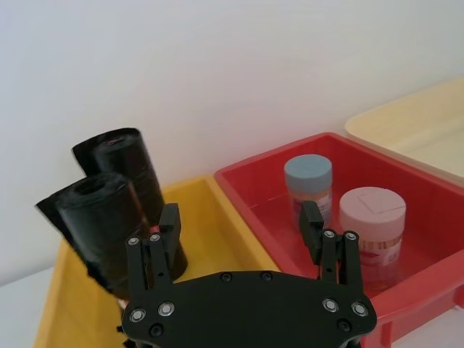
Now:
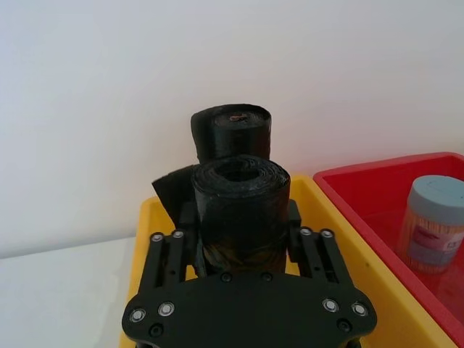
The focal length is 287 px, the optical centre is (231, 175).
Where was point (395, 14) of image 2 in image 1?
[253, 27]
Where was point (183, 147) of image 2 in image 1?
hidden
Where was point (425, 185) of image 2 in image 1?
[293, 165]
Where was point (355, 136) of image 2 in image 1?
[250, 132]
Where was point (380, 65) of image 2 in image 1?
[253, 70]
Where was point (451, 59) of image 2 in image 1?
[313, 55]
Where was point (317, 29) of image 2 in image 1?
[187, 51]
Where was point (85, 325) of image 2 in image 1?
out of view
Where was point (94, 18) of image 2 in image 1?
out of view
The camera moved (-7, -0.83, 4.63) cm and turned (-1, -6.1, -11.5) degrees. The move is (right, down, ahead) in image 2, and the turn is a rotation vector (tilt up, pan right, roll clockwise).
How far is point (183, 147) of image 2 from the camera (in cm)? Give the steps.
Match in image 1: hidden, so can't triangulate
Depth: about 30.2 cm
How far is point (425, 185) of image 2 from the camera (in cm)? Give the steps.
Match in image 1: (293, 165)
Lens distortion: small
Corrected for the turn = (293, 165) rotated by (1, 6.1, 11.5) degrees = (327, 176)
Parallax in x = 327 - 425 = -98 px
Pixels from centre = 327 - 231 = 96 px
Depth = (focal length * move right - pixels from centre * move ahead) / parallax = (287 * (-7) - 96 * 4.63) / (-98) = (-2009 - 444.48) / (-98) = -2453.48 / (-98) = 25.0 cm
